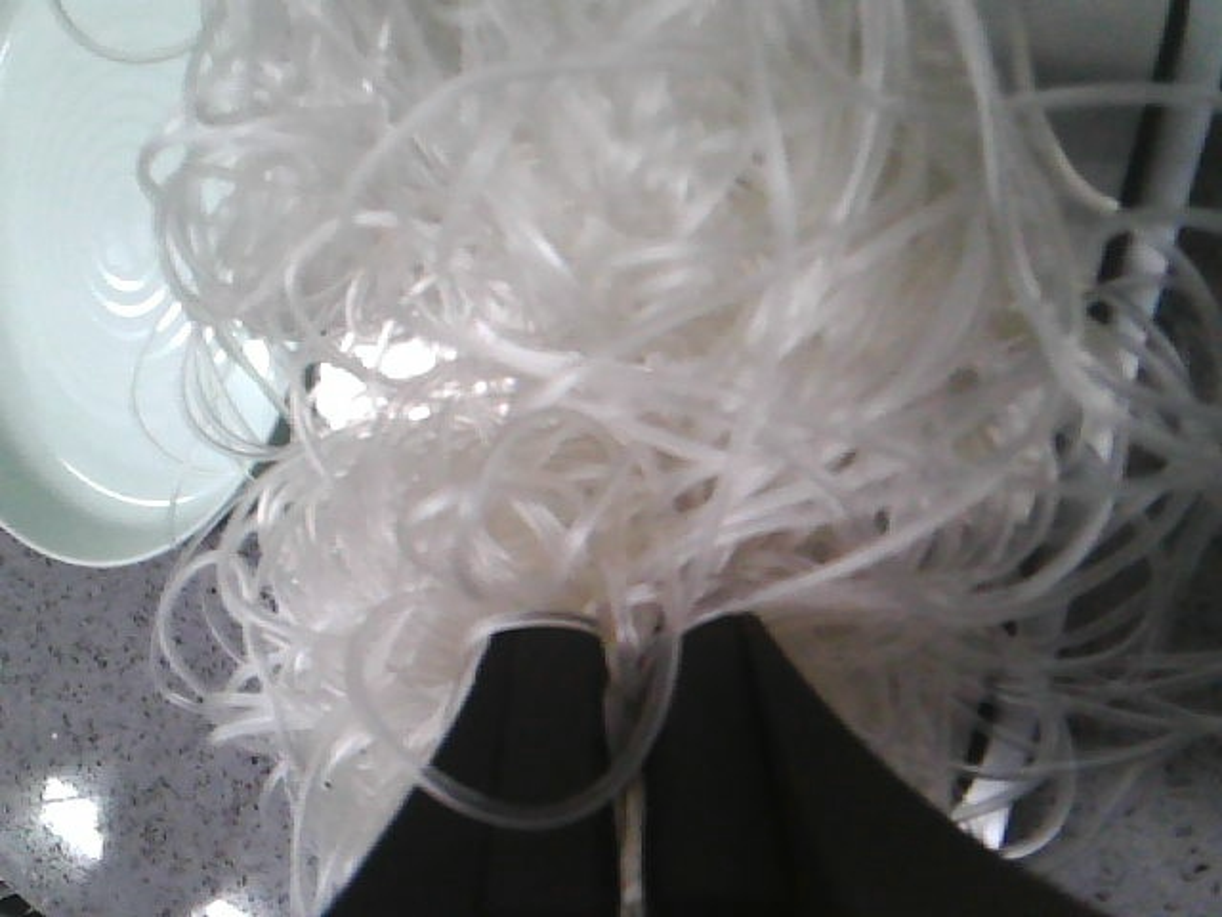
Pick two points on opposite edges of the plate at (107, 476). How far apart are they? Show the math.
Actual size ~ 13.8 cm
Edges: (123, 63), (123, 562)
Size in pixels = 562 - 63 = 499 px
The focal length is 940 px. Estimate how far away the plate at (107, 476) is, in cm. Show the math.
Distance from the camera = focal length * actual size / size in pixels = 940 * 13.8 / 499 = 26.0 cm
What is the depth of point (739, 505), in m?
0.107
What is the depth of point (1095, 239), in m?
0.149
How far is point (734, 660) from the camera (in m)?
0.094
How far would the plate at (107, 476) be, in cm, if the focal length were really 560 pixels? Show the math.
Distance from the camera = focal length * actual size / size in pixels = 560 * 13.8 / 499 = 15.5 cm
